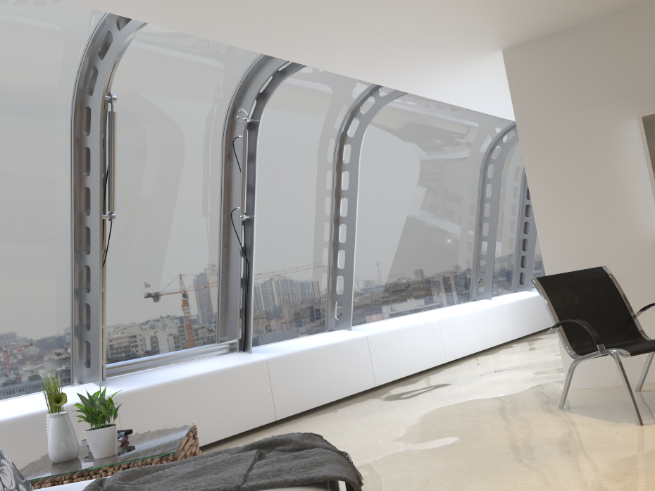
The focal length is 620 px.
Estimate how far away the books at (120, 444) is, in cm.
358.1
